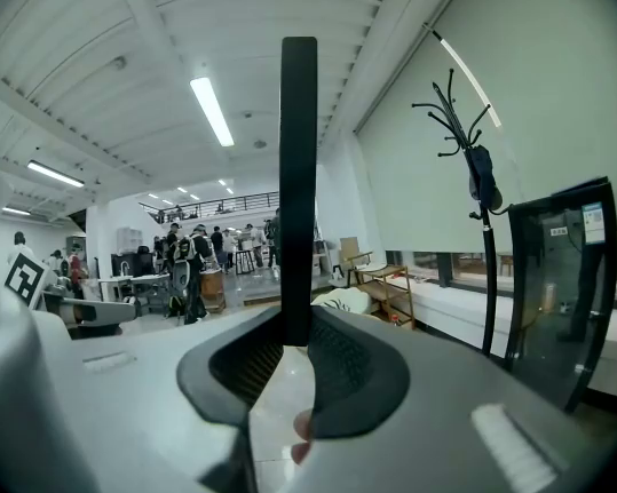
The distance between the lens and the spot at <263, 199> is 17.0 feet.
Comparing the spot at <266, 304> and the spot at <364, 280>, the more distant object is the spot at <266, 304>.
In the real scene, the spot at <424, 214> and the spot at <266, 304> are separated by 8.5 feet, point to point.
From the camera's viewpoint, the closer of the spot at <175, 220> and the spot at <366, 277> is the spot at <366, 277>.
